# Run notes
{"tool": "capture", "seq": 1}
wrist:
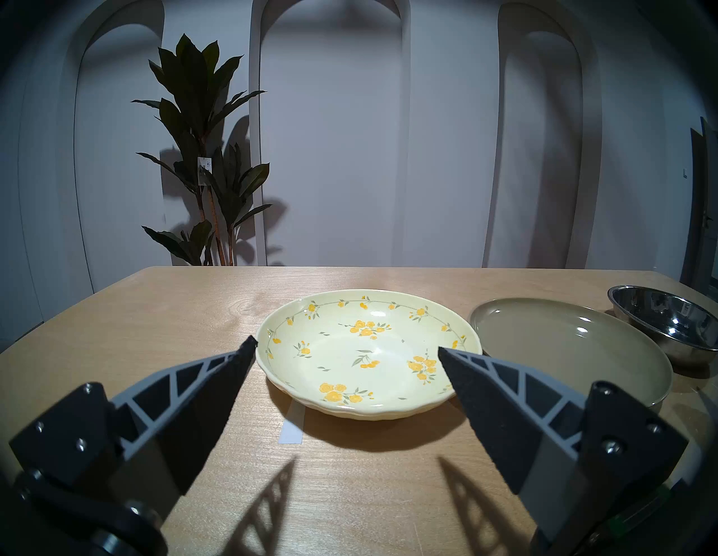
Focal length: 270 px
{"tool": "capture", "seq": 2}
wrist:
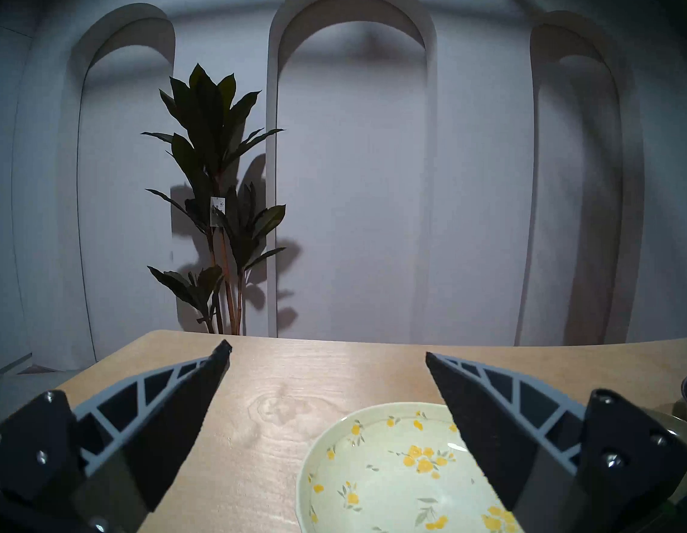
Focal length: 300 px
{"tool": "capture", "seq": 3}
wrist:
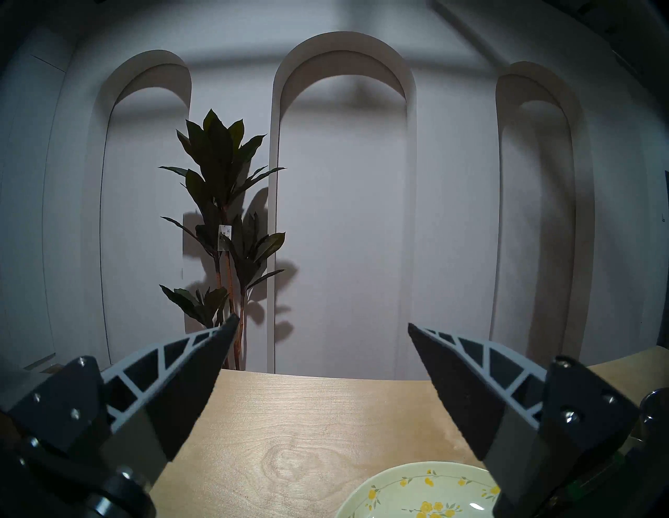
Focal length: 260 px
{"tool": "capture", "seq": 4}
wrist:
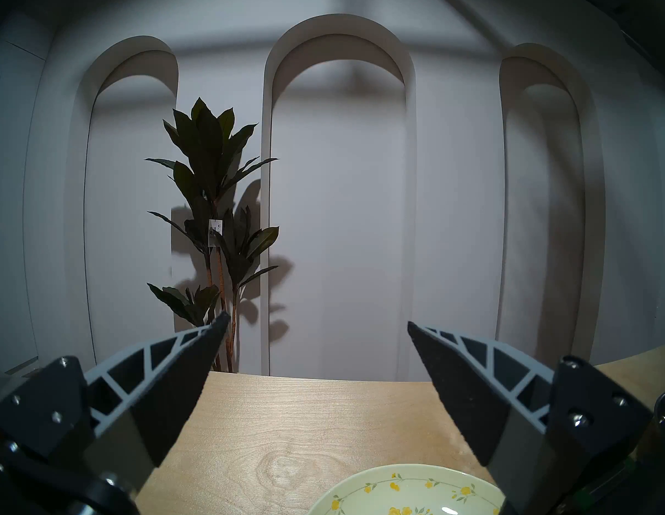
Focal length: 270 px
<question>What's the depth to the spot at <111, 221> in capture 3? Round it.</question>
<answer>Around 5 feet.</answer>
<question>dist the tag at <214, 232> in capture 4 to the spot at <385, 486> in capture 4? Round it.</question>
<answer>Estimated: 4 feet.</answer>
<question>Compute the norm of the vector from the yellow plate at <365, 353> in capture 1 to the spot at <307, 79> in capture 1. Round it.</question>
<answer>Around 5 feet.</answer>
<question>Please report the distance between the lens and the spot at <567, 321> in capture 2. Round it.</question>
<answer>It's roughly 5 feet from the lens.</answer>
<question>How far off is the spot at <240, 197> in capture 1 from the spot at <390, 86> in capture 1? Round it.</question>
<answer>Around 3 feet.</answer>
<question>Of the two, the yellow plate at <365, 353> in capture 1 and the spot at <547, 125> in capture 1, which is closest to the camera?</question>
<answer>The yellow plate at <365, 353> in capture 1, I think.</answer>
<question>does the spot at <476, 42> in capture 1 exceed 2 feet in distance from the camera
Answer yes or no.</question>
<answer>yes</answer>
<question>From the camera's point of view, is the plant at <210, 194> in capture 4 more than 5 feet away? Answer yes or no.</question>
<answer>no</answer>
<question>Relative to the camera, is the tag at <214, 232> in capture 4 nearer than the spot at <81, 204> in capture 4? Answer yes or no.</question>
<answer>yes</answer>
